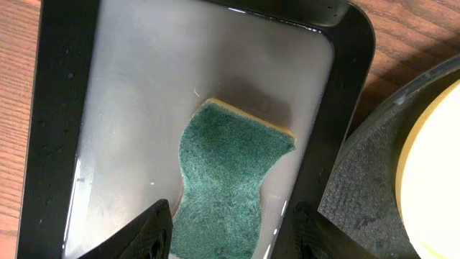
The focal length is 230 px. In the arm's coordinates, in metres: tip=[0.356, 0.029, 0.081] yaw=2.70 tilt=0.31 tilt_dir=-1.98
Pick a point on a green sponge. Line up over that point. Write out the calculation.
Green sponge: at (232, 147)
Spot straight below the gripper: (231, 167)
Gap right in the image ≈ 0.000 m
Gap up in the image ≈ 0.014 m
Image right, in the arm's axes = (cos(yaw), sin(yaw)) = (cos(2.70), sin(2.70)) = (-0.904, 0.427)
Image up, in the arm's axes = (-sin(yaw), cos(yaw)) = (-0.427, -0.904)
Move = gap right · image right + gap up · image up = 0.000 · (-0.904, 0.427) + 0.014 · (-0.427, -0.904) = (-0.006, -0.013) m
Target = tip + move = (0.356, 0.029) + (-0.006, -0.013) = (0.350, 0.016) m
Length of the move = √((-0.006)² + (-0.013)²) = 0.014 m
Lined up already (within 0.02 m)? 0.014 < 0.02, so yes
